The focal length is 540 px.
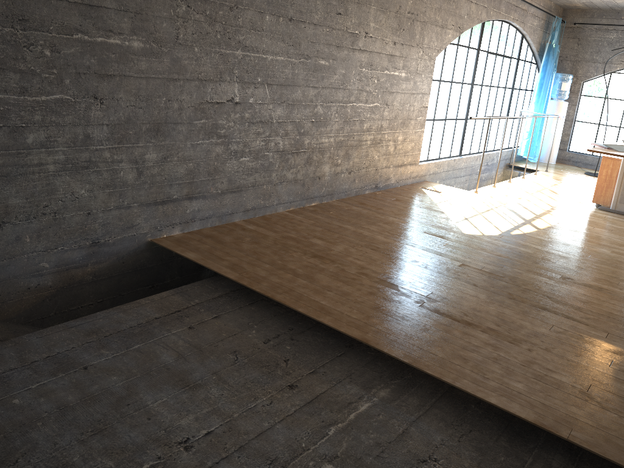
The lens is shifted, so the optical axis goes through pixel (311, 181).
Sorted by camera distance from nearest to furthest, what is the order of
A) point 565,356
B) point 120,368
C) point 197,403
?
1. point 197,403
2. point 120,368
3. point 565,356

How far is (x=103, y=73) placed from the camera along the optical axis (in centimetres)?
285

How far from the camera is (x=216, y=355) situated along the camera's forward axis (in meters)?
2.29

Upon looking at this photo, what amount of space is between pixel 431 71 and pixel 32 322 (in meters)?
4.44

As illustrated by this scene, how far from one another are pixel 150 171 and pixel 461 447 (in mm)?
2230

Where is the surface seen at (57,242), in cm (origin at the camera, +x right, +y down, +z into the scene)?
(-135, 32, 286)

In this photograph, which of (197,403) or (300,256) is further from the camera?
(300,256)

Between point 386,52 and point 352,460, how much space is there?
12.7 feet

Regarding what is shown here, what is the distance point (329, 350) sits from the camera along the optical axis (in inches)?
96.1

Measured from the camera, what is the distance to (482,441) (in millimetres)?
1940

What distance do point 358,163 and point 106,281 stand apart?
258 centimetres

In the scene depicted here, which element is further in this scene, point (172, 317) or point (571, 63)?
point (571, 63)

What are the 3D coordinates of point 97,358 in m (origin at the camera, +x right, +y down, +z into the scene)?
(-0.87, 0.71, 2.17)

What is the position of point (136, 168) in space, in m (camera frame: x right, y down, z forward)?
(-1.02, -0.08, 3.13)

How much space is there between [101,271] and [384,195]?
2.92 m

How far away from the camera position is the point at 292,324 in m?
2.64

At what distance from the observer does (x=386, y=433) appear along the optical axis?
1924mm

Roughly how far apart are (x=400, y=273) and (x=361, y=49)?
2.19 m

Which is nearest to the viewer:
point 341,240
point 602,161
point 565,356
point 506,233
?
point 565,356

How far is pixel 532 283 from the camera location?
11.0 ft

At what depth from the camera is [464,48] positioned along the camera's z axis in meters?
29.0

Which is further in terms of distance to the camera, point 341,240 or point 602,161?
point 602,161

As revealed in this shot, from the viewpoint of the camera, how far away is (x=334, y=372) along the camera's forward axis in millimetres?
2270
